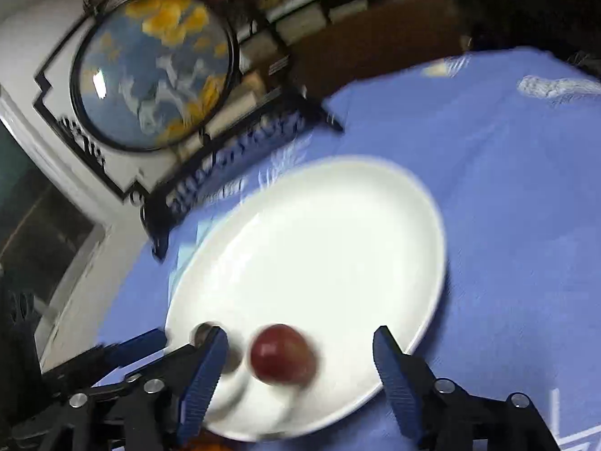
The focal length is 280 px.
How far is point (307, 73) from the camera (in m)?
0.966
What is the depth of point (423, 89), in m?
0.351
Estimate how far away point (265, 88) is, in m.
1.044
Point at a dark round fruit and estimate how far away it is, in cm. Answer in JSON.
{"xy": [282, 357], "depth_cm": 15.9}
